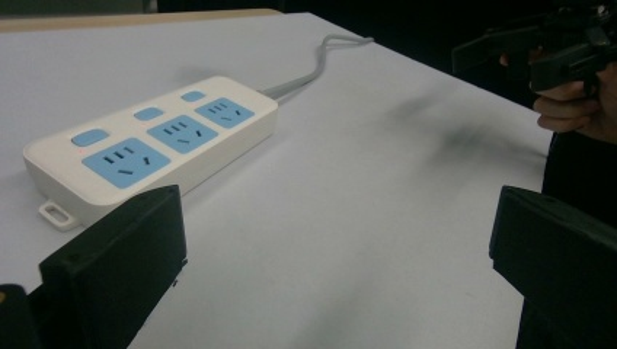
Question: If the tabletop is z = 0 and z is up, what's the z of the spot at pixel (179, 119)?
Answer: 2.8 centimetres

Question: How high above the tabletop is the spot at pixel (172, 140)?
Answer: 2.8 centimetres

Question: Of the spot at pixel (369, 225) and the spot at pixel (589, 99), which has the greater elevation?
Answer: The spot at pixel (589, 99)

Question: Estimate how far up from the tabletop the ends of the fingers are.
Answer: 8.5 centimetres

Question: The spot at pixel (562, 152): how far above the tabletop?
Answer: 2.5 centimetres

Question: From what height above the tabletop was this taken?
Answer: 16.0 centimetres

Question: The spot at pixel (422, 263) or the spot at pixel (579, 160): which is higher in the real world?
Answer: The spot at pixel (579, 160)

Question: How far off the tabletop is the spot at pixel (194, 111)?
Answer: 2.8 centimetres

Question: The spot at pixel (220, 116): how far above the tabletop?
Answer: 2.8 centimetres

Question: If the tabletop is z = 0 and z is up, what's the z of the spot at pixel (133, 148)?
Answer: 2.8 centimetres

